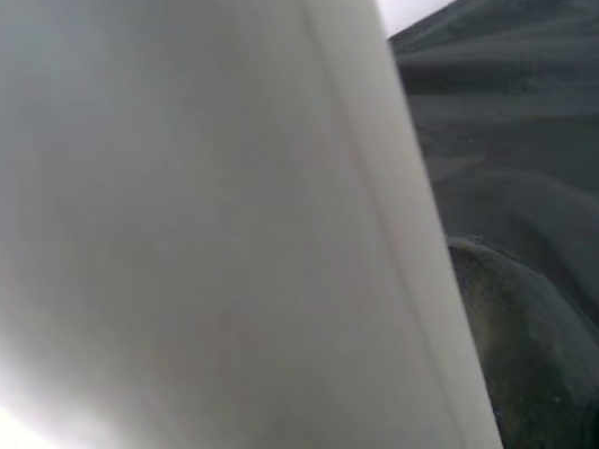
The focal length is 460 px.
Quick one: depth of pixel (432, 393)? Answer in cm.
around 5 cm

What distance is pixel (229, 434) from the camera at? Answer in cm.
around 5 cm

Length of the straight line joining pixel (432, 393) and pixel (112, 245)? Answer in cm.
around 3 cm

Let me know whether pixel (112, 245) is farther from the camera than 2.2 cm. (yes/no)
yes

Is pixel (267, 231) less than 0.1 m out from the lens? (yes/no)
yes

